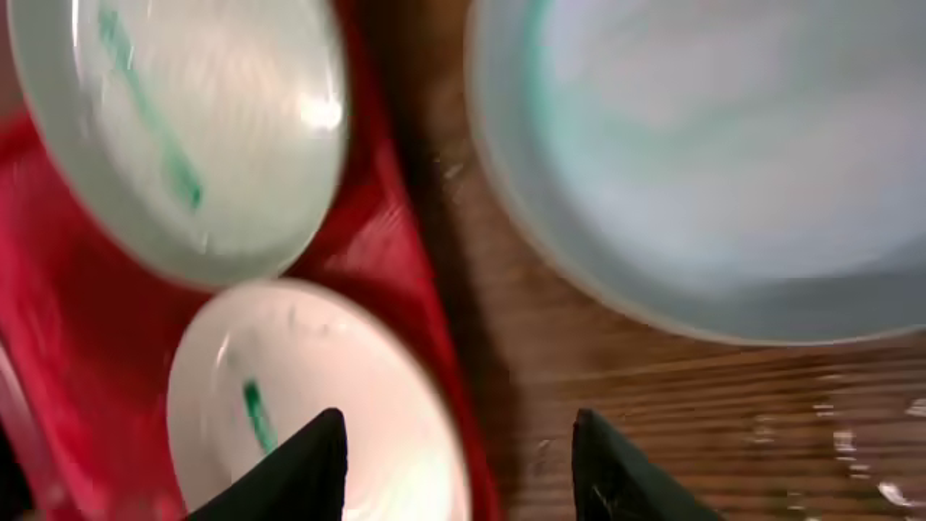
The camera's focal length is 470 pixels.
<question>Fingertips: closer than 20 centimeters to the blue plate at column 711, row 145?</question>
<answer>yep</answer>
